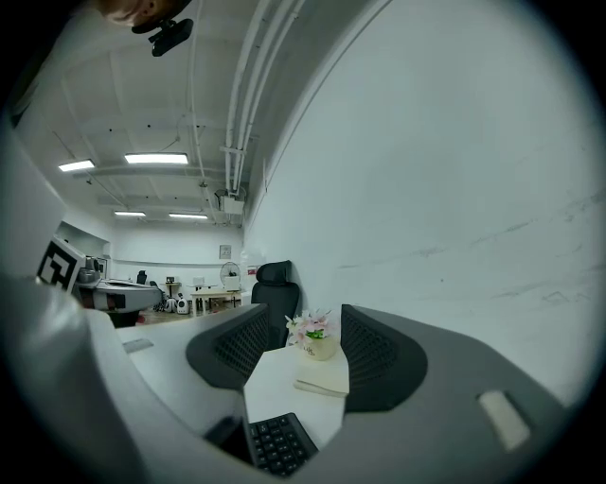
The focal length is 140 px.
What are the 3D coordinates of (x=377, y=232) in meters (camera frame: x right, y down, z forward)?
(0.217, -0.016, 0.392)

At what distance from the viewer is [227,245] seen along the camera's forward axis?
5256 mm

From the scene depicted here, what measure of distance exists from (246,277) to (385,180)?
5.251ft

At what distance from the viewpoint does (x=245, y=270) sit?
5.145 feet

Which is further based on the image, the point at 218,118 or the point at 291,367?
the point at 218,118

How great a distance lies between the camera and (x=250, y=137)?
219.6 centimetres

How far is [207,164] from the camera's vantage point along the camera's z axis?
269.5 cm

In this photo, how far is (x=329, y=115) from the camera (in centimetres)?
60.0

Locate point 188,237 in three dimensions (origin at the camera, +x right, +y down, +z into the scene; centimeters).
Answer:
(-440.3, 0.3, 464.2)

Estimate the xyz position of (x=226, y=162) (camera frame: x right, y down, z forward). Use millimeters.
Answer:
(-1190, -1178, 1915)

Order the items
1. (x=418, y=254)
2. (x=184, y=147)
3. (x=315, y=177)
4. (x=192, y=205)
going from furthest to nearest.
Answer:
1. (x=192, y=205)
2. (x=184, y=147)
3. (x=315, y=177)
4. (x=418, y=254)

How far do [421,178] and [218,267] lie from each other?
19.700 feet

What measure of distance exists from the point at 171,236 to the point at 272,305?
599.3cm

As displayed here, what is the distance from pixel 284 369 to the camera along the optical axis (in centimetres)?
34.6

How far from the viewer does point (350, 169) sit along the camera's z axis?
0.49 metres

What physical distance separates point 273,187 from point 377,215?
4.325 ft

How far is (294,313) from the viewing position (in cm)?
72.6

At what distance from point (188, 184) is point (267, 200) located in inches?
126.34

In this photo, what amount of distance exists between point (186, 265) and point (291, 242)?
560.7cm

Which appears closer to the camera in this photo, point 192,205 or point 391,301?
point 391,301

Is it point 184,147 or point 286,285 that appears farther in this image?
point 184,147

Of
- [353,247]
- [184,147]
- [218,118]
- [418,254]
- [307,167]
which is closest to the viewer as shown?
[418,254]

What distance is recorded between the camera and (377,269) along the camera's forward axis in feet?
1.26
